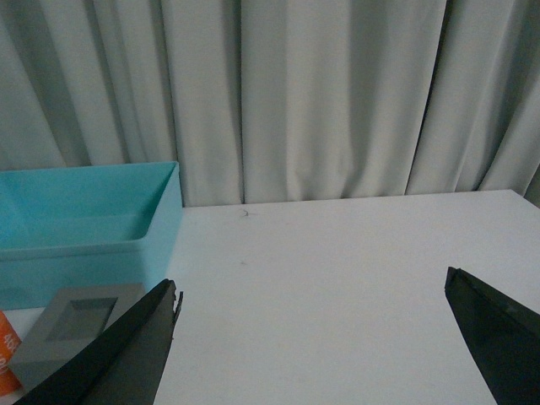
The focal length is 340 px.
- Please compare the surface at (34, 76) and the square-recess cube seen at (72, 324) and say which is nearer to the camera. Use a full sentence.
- Between the surface at (34, 76) and the square-recess cube seen at (72, 324), the one that comes first in depth is the square-recess cube seen at (72, 324).
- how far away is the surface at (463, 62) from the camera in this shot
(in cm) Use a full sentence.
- The surface at (463, 62) lies at roughly 52.1 centimeters from the camera.
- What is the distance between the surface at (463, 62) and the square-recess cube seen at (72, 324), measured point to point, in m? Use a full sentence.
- The distance from the surface at (463, 62) to the square-recess cube seen at (72, 324) is 0.638 meters.
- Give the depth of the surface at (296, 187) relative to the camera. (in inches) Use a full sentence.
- The distance between the lens and the surface at (296, 187) is 25.8 inches.
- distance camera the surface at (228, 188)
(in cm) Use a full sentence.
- Relative to the camera, the surface at (228, 188) sits at a depth of 64.2 centimeters.
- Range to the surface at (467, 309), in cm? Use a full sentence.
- The surface at (467, 309) is at a depth of 9.1 centimeters.
